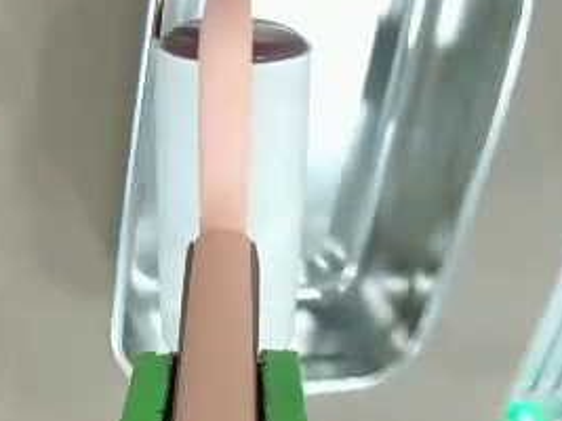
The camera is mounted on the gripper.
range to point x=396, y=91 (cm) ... 30.7
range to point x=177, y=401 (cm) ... 13.2
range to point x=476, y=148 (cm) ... 27.0
